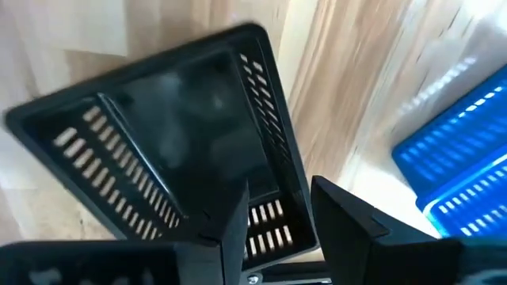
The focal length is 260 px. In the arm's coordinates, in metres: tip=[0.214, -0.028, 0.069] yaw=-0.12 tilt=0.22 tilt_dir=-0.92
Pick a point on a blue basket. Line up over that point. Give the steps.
Blue basket: at (449, 157)
Where the gripper would land: (255, 114)
Gap right in the image ≈ 0.129 m
Gap up in the image ≈ -0.024 m
Image right, in the arm's axes = (cos(yaw), sin(yaw)) = (cos(-0.12), sin(-0.12)) = (0.993, -0.120)
Image up, in the arm's axes = (-sin(yaw), cos(yaw)) = (0.120, 0.993)
Move = gap right × image right + gap up × image up = 0.129 × (0.993, -0.120) + (-0.024) × (0.120, 0.993) = (0.125, -0.039) m
Goal = tip + move = (0.214, -0.028) + (0.125, -0.039) = (0.339, -0.067) m
Length of the move = √(0.125² + (-0.039)²) = 0.131 m
Already lined up (within 0.02 m)? 0.131 ≥ 0.02, so no
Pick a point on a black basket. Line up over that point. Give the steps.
Black basket: at (157, 187)
Where the gripper would land: (255, 114)
Gap right in the image ≈ -0.075 m
Gap up in the image ≈ -0.053 m
Image right, in the arm's axes = (cos(yaw), sin(yaw)) = (cos(-0.12), sin(-0.12)) = (0.993, -0.120)
Image up, in the arm's axes = (-sin(yaw), cos(yaw)) = (0.120, 0.993)
Move = gap right × image right + gap up × image up = -0.075 × (0.993, -0.120) + (-0.053) × (0.120, 0.993) = (-0.081, -0.044) m
Goal = tip + move = (0.214, -0.028) + (-0.081, -0.044) = (0.133, -0.072) m
Length of the move = √((-0.081)² + (-0.044)²) = 0.092 m
Already lined up (within 0.02 m)? 0.092 ≥ 0.02, so no
